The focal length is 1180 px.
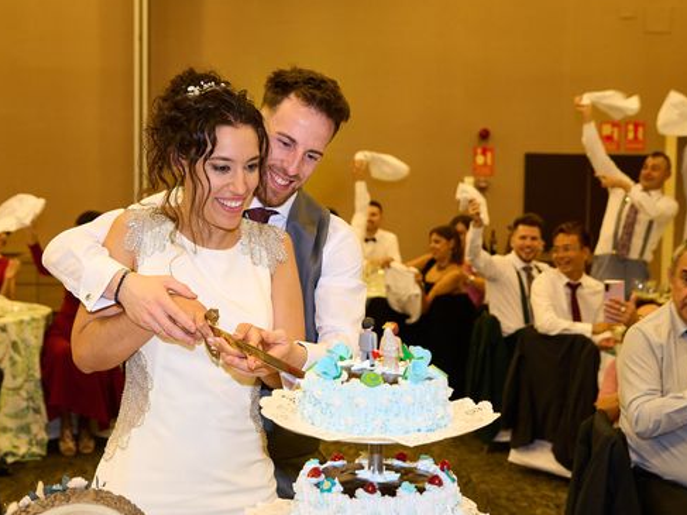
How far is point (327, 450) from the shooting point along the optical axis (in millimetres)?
6708

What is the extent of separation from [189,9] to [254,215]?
8.74 meters

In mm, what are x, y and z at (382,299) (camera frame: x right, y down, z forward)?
(266, 286, 7979)

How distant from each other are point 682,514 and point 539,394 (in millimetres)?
2905

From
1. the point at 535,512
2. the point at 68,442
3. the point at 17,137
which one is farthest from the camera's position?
the point at 17,137

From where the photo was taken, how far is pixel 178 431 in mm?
2152

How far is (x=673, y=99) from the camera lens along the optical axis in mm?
8267

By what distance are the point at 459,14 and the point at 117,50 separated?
320 centimetres

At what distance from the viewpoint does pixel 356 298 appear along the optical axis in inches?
95.0

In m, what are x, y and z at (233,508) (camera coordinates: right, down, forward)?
(-0.20, 0.47, 2.18)

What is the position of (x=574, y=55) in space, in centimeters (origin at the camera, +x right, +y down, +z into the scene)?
(217, -190, 1119)

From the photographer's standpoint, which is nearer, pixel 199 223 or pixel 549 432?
pixel 199 223

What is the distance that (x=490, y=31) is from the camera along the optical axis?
36.7 ft

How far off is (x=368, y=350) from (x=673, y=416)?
6.40 feet

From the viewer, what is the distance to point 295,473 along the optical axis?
2538 millimetres

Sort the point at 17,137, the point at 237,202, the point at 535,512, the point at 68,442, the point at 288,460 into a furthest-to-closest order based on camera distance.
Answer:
the point at 17,137
the point at 68,442
the point at 535,512
the point at 288,460
the point at 237,202

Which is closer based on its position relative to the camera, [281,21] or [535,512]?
[535,512]

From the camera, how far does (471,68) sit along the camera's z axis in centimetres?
1119

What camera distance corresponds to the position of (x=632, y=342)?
3797 mm

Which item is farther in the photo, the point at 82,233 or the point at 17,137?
the point at 17,137

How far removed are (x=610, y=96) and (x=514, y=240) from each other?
185 centimetres

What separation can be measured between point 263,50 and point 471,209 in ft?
13.9

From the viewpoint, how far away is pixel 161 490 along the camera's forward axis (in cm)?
215
